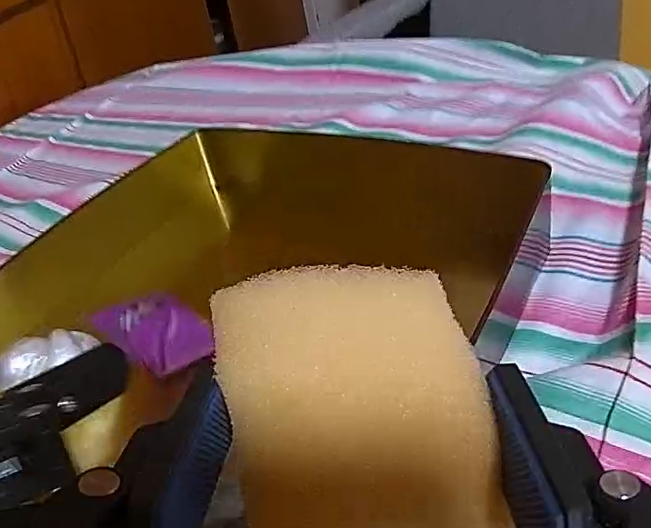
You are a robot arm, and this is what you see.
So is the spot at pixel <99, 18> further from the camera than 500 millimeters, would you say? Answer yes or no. Yes
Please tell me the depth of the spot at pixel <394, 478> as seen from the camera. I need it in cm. Approximately 9.6 centimeters
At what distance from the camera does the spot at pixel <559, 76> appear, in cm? Approximately 46.0 centimeters
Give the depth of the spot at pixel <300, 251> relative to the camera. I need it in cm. Approximately 34.9 centimeters
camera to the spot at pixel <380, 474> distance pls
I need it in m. Approximately 0.097 meters
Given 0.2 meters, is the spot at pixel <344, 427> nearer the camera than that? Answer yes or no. Yes
